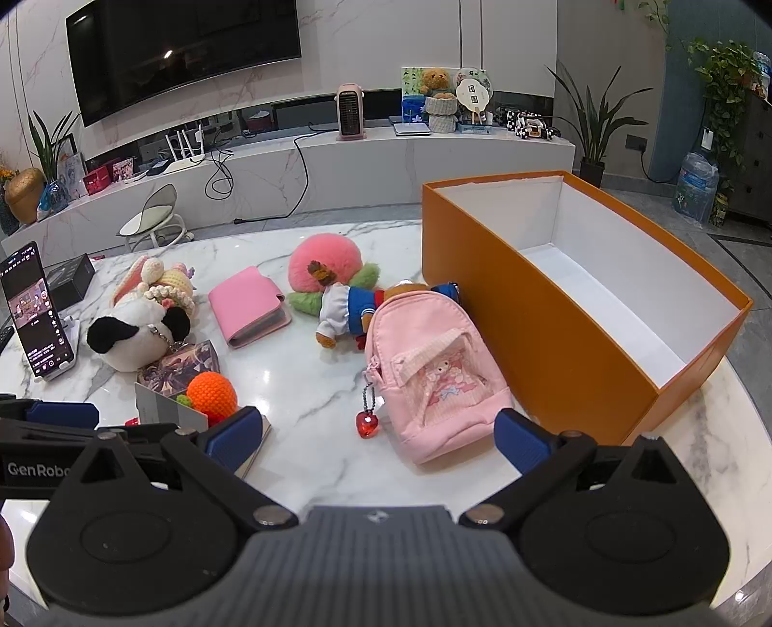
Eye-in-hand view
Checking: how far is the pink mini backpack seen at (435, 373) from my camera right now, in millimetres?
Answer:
253 mm
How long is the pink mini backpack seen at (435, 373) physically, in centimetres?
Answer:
12.2 cm
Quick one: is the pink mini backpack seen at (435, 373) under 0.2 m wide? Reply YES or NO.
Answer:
YES
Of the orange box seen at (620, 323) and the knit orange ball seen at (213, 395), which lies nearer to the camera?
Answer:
the knit orange ball
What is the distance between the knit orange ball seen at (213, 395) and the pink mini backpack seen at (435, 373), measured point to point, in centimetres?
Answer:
16.6 cm
